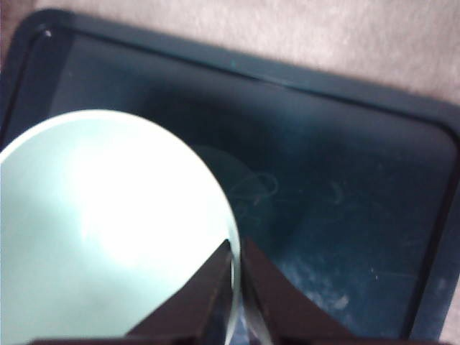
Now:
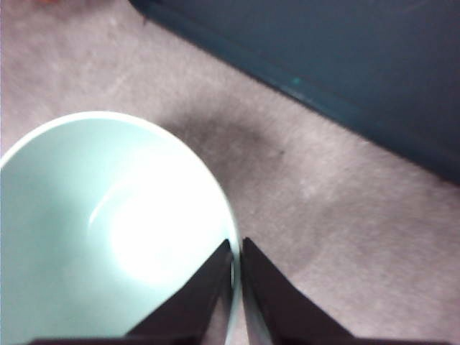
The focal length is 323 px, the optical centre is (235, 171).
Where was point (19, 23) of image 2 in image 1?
out of view
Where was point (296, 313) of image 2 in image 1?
on the gripper
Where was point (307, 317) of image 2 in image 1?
on the gripper
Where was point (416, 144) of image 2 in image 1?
out of view
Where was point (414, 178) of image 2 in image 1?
out of view
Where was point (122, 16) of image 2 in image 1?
out of view
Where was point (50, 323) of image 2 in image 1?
out of view
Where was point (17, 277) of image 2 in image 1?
out of view
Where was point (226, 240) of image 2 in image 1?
on the gripper
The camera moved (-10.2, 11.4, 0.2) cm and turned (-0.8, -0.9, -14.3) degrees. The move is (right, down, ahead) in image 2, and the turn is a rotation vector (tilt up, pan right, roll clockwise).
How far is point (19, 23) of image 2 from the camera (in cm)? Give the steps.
Same point in image 1: out of view, so can't triangulate
Estimated depth ≈ 22.2 cm
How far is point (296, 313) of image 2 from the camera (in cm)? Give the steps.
Same point in image 1: it moves with the camera, so can't triangulate
Estimated depth ≈ 7.3 cm
